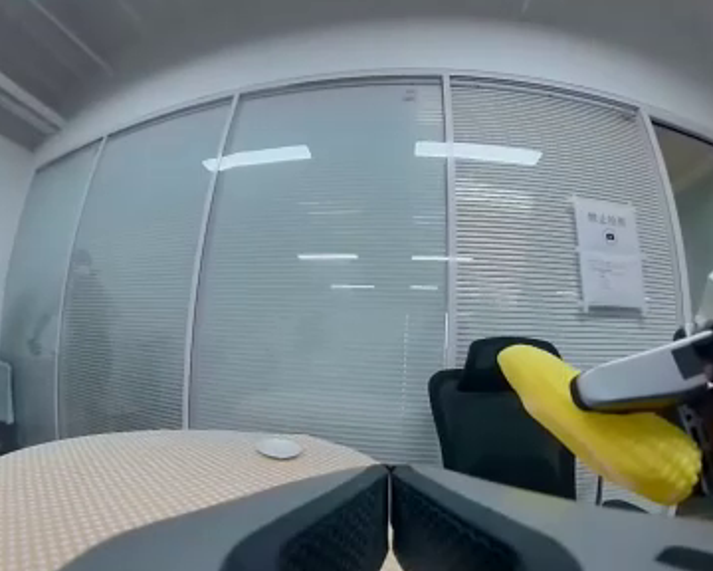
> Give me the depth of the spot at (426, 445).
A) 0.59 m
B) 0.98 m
B
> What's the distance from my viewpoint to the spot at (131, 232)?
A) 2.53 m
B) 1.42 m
B
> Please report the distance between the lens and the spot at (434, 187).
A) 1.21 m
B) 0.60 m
A
